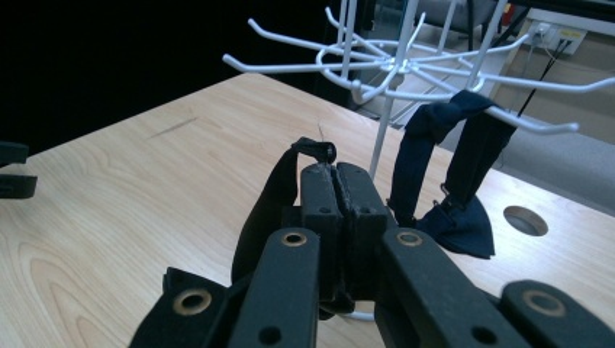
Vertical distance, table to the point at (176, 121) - 0.0 inches.
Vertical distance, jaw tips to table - 7.7 inches.
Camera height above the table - 10.7 inches.
